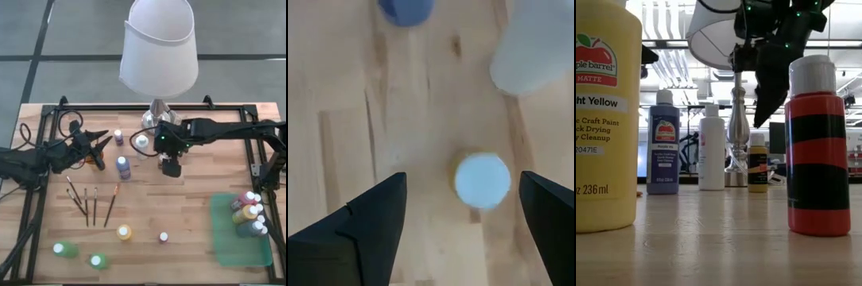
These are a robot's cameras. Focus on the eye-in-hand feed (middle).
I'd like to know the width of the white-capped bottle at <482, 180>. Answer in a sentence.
To grasp the white-capped bottle at <482, 180>, the gripper must open about 2.9 centimetres.
